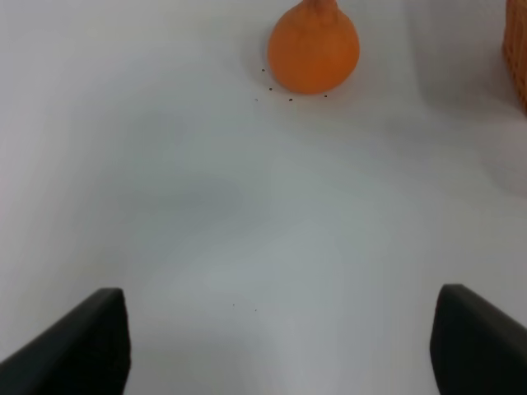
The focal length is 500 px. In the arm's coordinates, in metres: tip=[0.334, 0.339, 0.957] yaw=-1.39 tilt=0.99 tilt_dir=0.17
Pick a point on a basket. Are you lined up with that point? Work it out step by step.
Basket: pixel (515, 40)
Spot straight below the gripper: below the image
Gap right in the image ≈ 0.225 m
Gap up in the image ≈ 0.329 m
Image right, in the arm's axes = (cos(yaw), sin(yaw)) = (cos(-1.39), sin(-1.39)) = (0.180, -0.984)
Image up, in the arm's axes = (-sin(yaw), cos(yaw)) = (0.984, 0.180)
Move = gap right × image right + gap up × image up = 0.225 × (0.180, -0.984) + 0.329 × (0.984, 0.180) = (0.364, -0.162) m
Goal = tip + move = (0.334, 0.339) + (0.364, -0.162) = (0.698, 0.177) m
Length of the move = √(0.364² + (-0.162)²) = 0.398 m
Lined up (within 0.02 m)? 0.398 ≥ 0.02, so no
